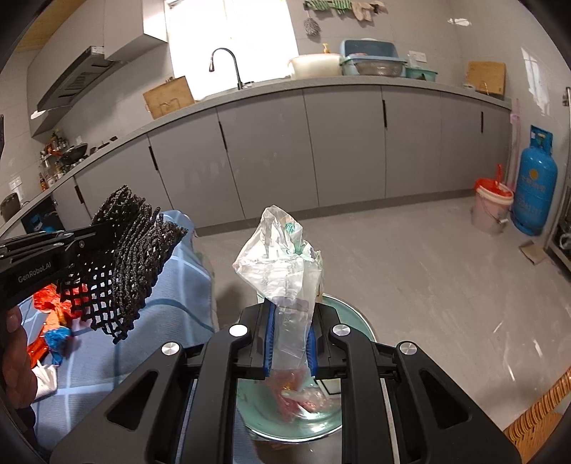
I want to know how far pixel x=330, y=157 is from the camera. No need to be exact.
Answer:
107 centimetres.
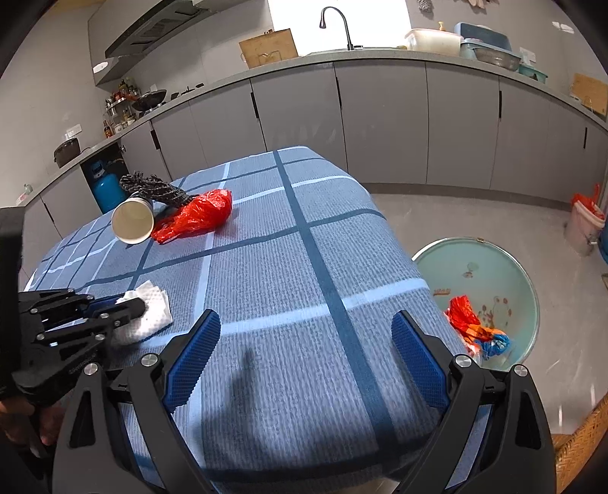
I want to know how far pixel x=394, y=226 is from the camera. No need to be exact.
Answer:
101 centimetres.
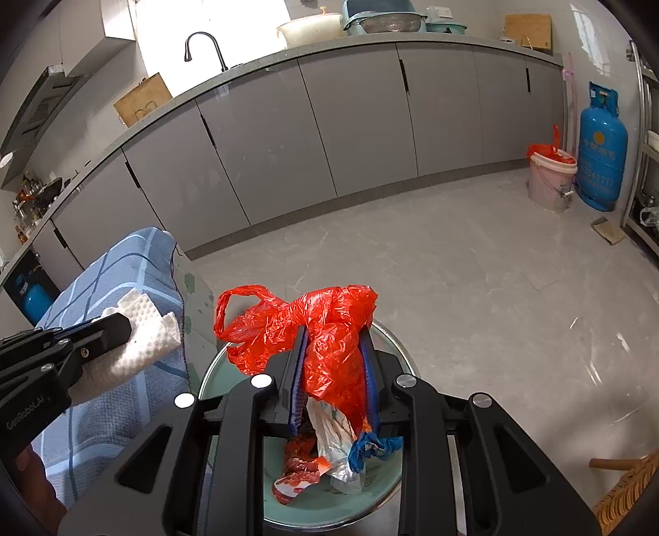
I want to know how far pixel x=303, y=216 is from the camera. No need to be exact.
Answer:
118 centimetres.
